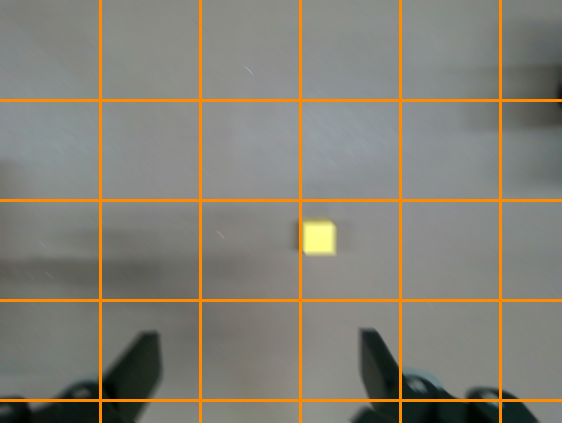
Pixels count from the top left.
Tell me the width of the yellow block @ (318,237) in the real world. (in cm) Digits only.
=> 5
